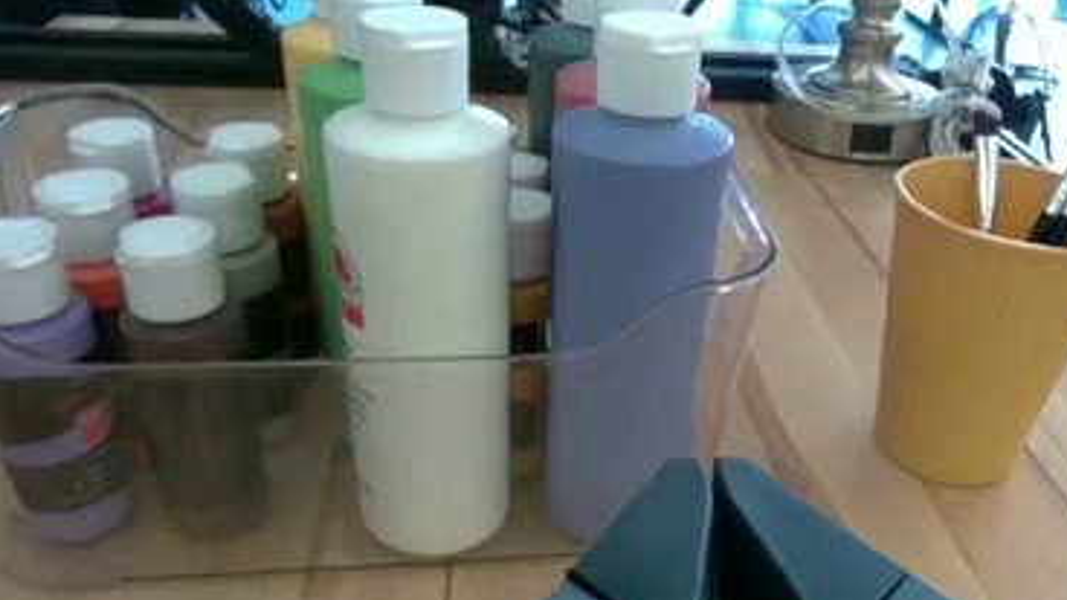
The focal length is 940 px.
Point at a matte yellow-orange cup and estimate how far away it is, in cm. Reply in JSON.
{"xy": [995, 297], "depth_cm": 30.2}
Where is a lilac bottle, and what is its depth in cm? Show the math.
Location: (639, 152)
Edge pixels: (555, 274), (712, 277)
Span in pixels = √((712 − 555)² + (277 − 274)²) = 157 px
Actual span ≈ 4.4 cm
Depth = focal length × actual span / span in pixels = 940 × 4.4 / 157 = 26.3 cm
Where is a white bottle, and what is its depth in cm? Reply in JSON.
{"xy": [416, 149], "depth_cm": 22.9}
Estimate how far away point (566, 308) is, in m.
0.272
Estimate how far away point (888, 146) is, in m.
0.640
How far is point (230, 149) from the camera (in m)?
0.319
